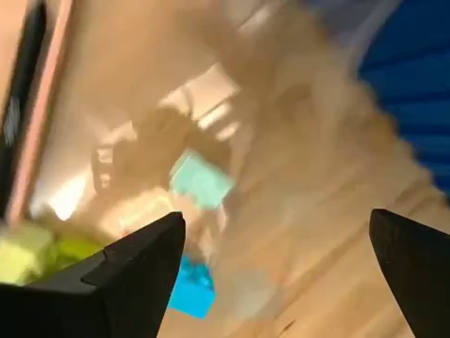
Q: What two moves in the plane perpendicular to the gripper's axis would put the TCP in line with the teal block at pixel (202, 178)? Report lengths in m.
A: 0.046 meters left, 0.023 meters down
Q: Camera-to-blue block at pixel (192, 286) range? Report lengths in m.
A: 0.205 meters
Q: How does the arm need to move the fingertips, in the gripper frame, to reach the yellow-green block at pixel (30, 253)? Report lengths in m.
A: 0.146 meters left, 0.054 meters down, 0.058 meters forward
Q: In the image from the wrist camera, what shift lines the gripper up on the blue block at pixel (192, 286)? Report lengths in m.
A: 0.051 meters left, 0.088 meters down
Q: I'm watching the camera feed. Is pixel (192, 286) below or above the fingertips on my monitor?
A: below
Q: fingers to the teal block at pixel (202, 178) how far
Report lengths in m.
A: 0.116 meters
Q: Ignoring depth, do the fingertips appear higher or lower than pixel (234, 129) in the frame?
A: lower
